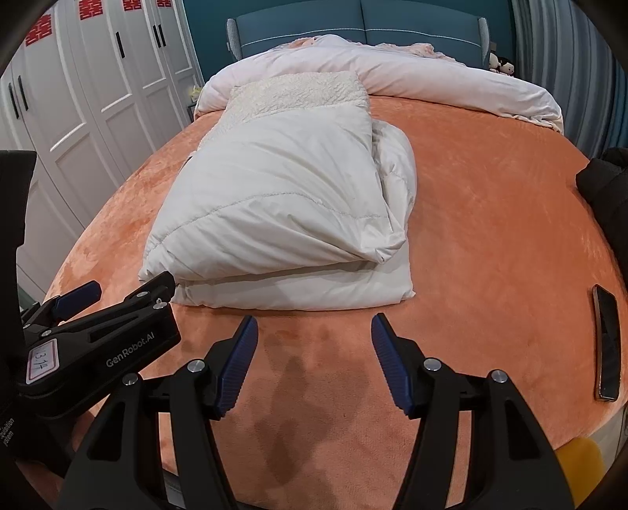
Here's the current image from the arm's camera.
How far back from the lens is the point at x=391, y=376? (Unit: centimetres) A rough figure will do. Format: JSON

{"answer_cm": 8}

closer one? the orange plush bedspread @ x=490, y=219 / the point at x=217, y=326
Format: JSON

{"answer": "point at x=217, y=326"}

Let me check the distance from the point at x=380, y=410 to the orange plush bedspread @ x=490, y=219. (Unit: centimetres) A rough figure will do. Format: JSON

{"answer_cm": 28}

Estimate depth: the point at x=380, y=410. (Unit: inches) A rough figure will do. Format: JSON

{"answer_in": 6}

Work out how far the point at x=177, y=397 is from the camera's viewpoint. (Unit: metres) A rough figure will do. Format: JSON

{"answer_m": 0.06}

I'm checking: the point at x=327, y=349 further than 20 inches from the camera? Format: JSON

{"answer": false}

